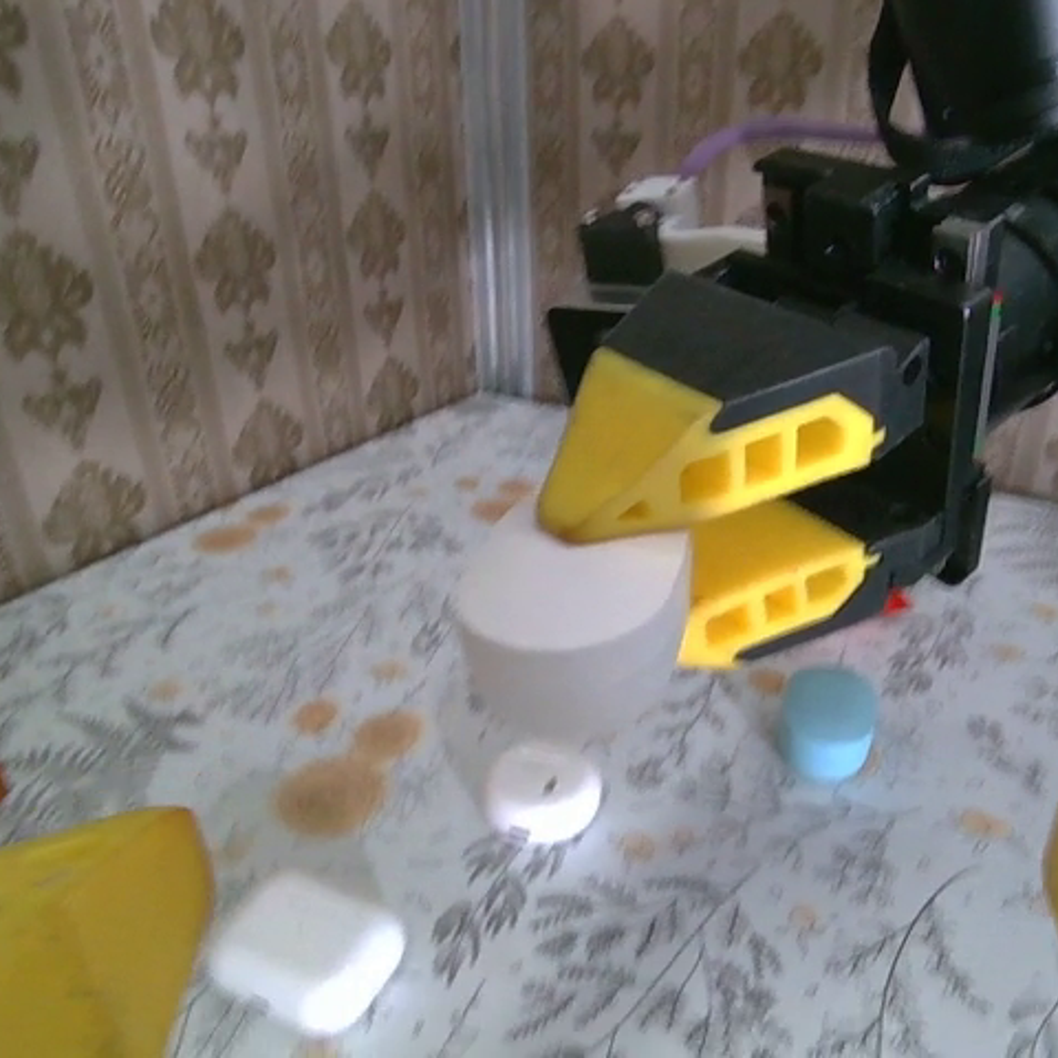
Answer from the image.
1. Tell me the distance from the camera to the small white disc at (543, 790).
~0.335 m
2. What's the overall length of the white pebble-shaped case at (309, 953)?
~0.057 m
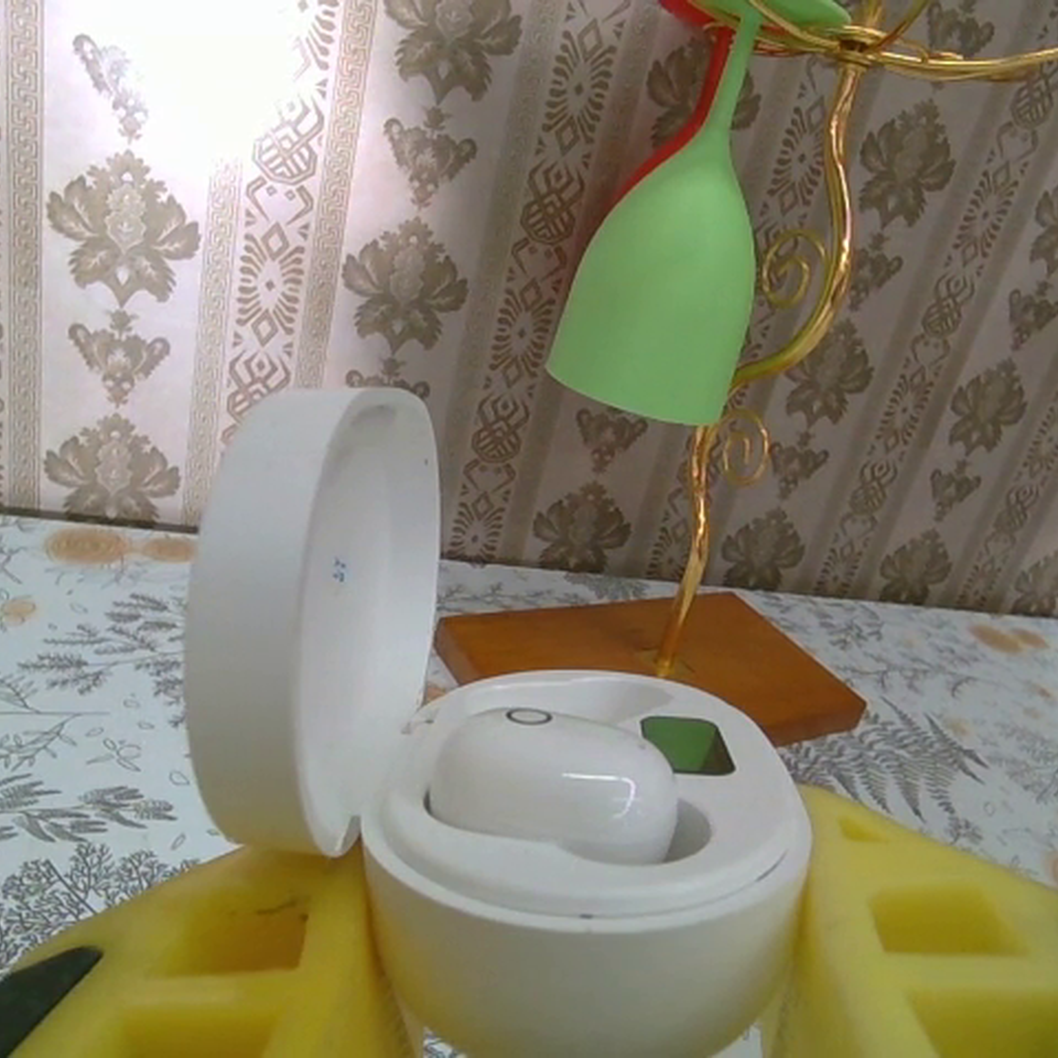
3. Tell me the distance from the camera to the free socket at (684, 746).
~0.086 m
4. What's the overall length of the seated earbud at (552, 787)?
~0.021 m
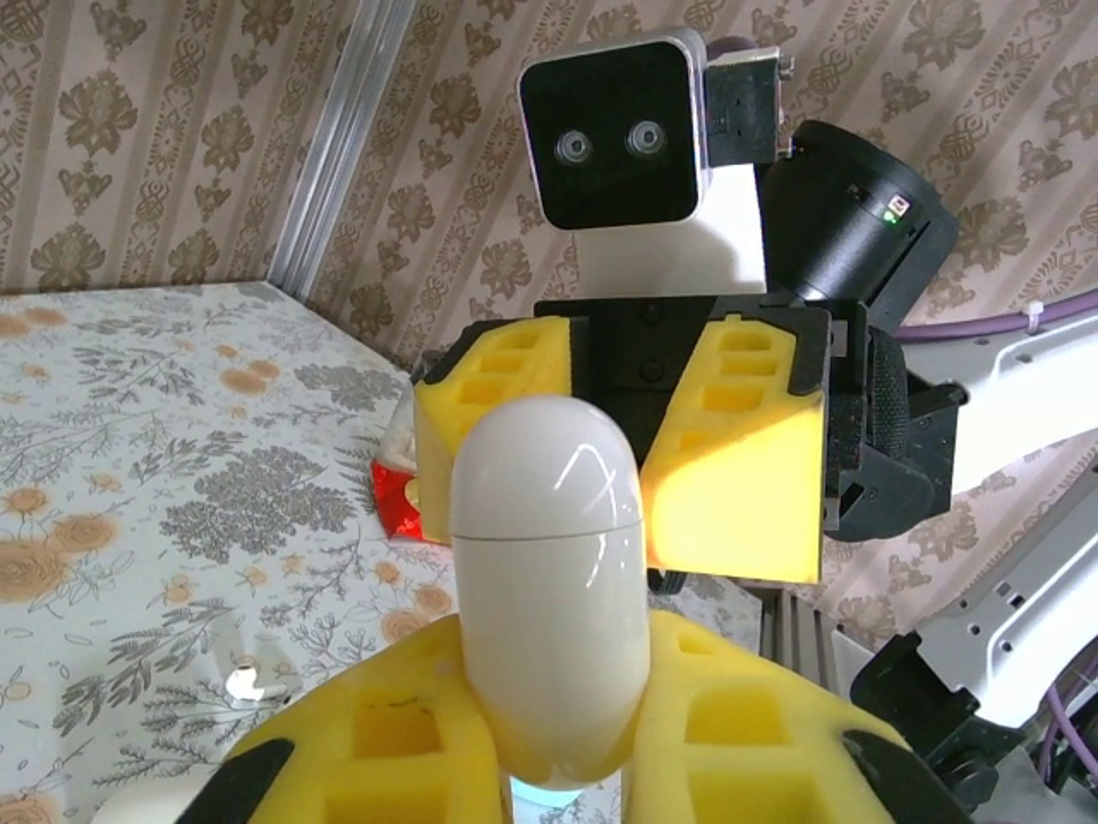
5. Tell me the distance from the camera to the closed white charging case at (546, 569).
~0.065 m
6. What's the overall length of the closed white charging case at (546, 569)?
~0.039 m
